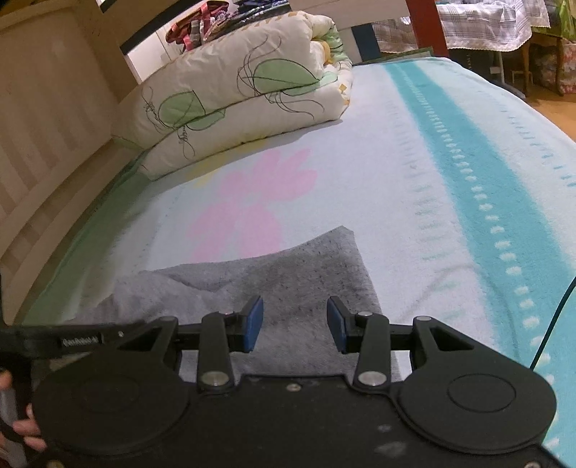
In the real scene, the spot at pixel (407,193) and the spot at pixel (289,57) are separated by 15.5 in, point to point.
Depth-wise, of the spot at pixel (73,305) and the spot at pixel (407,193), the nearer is the spot at pixel (407,193).
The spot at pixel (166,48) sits 56.0 in from the camera.
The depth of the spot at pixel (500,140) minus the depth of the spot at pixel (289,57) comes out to -6.2 in.
